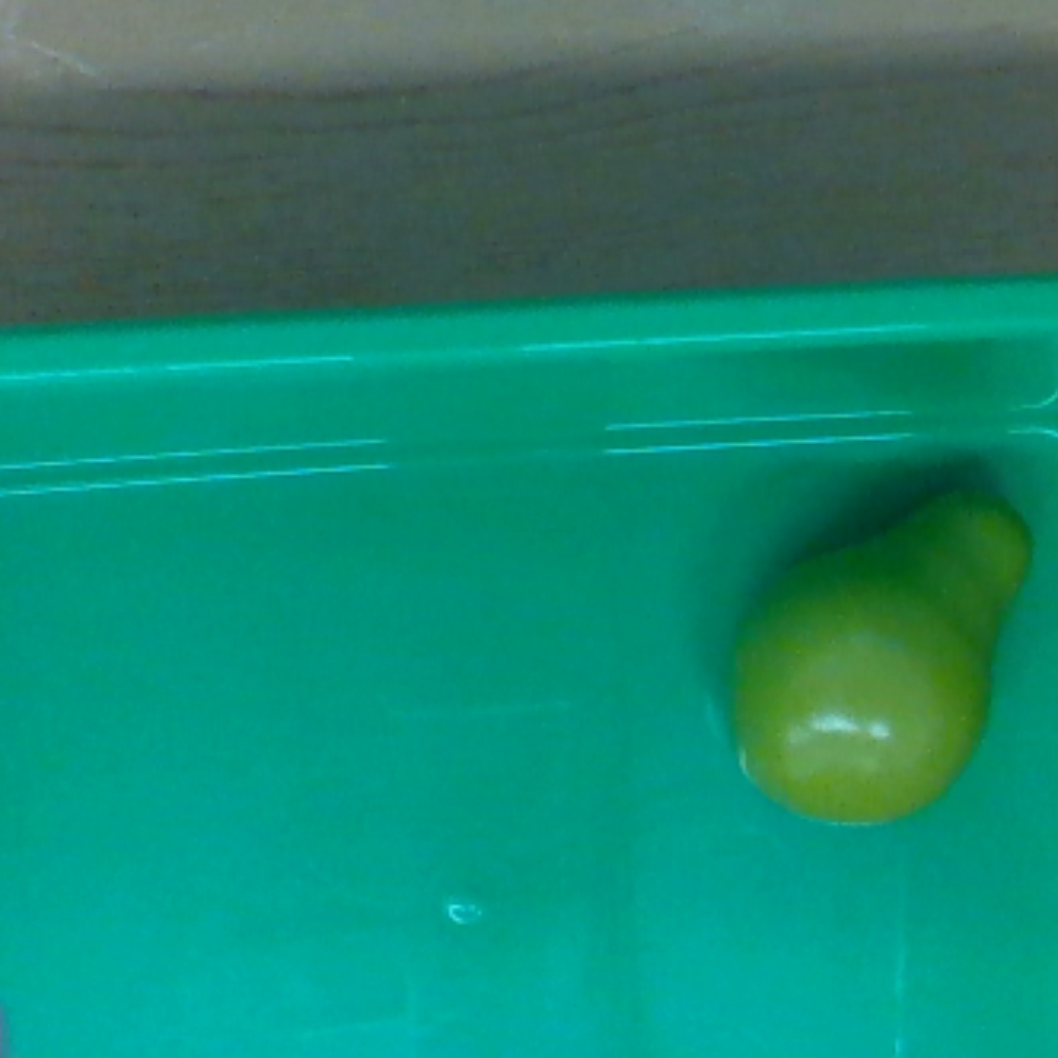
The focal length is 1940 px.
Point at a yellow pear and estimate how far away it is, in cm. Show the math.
Location: (865, 658)
Edges: (822, 817), (907, 516)
Size in pixels = √((907 − 822)² + (817 − 516)²) = 313 px
Actual size ≈ 7.9 cm
Depth = focal length × actual size ÷ size in pixels = 1940 × 7.9 ÷ 313 = 49.0 cm
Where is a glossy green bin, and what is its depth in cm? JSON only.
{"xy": [234, 689], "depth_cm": 50.4}
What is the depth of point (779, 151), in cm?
52.7
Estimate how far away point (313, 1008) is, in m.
0.501
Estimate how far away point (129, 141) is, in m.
0.512
